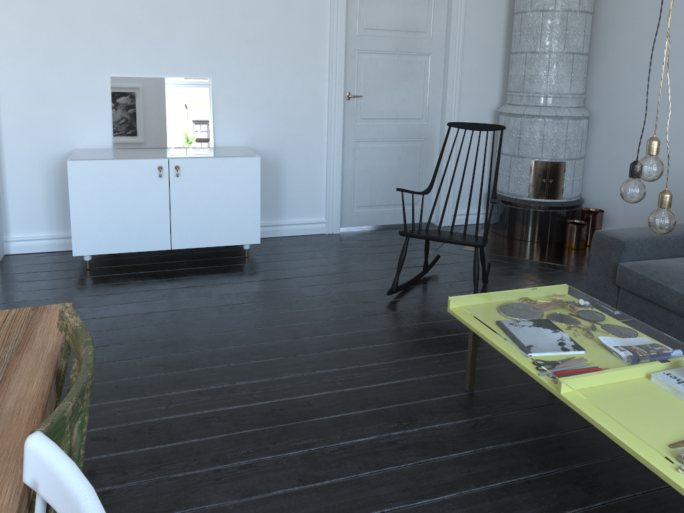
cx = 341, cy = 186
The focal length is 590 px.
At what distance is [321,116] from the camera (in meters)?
4.67

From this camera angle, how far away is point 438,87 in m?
5.02

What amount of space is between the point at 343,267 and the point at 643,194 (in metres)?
2.46

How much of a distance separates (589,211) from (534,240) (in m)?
0.52

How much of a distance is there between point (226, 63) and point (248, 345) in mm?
2298

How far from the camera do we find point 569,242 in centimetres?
462

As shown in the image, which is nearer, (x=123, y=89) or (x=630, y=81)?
(x=123, y=89)

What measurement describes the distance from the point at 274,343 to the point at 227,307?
0.53m

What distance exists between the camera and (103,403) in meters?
2.33

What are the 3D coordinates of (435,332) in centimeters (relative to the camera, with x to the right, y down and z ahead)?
(48, 76, 304)

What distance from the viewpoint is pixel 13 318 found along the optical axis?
139 cm

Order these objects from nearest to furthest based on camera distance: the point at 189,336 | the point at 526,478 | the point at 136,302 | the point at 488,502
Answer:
the point at 488,502 → the point at 526,478 → the point at 189,336 → the point at 136,302

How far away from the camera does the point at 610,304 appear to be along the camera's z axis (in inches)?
126

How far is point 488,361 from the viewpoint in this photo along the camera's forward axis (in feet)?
9.02

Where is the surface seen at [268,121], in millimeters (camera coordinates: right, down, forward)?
(-570, -503, 4539)

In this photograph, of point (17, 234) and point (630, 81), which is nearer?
point (17, 234)

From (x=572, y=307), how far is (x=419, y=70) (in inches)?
291

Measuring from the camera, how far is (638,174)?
1.76 metres

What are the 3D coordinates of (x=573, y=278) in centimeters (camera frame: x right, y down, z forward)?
(155, 62, 393)

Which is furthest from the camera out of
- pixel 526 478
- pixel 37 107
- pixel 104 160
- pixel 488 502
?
pixel 37 107

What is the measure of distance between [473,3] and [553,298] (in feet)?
24.1

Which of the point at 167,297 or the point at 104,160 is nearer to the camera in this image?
the point at 167,297

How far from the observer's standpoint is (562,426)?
2.26 metres
